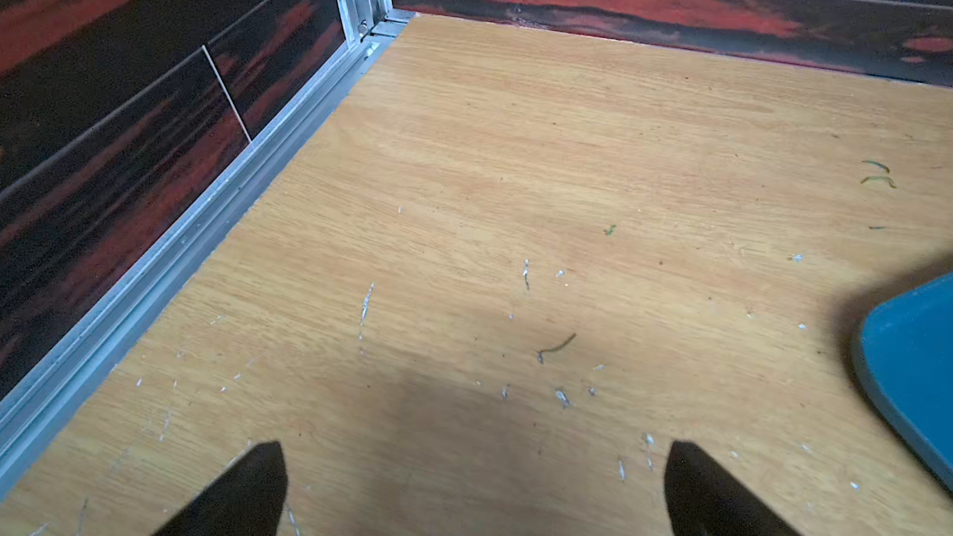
the blue tray at x=923, y=385 distance along gripper axis (mm) = 64
lateral move to align with the blue tray at x=923, y=385 (mm; count left as positive) = -198
